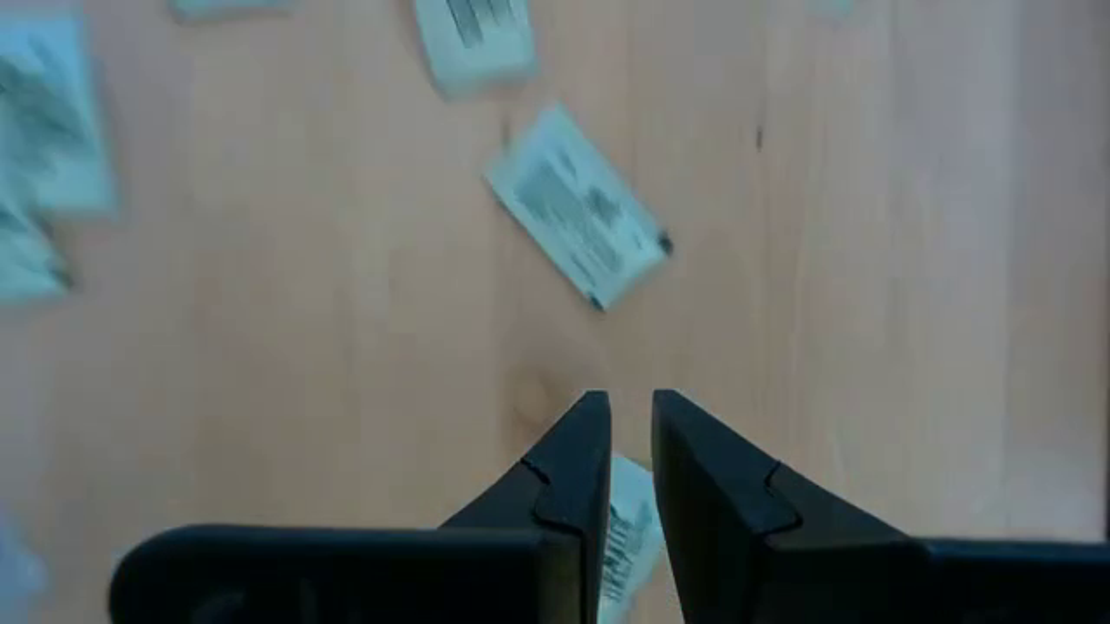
Tell me the distance from the viewpoint to the pale Stevia packet at (557,182). In cm, please. A rough figure will do.
Answer:
I'd say 19 cm.
how wide the pale Stevia packet at (557,182) is, in cm? A rough figure will do.
Answer:
4 cm wide.
Quick question, how long is the pale Stevia packet at (557,182), in cm? A rough figure will do.
Answer:
I'd put the pale Stevia packet at (557,182) at 6 cm.
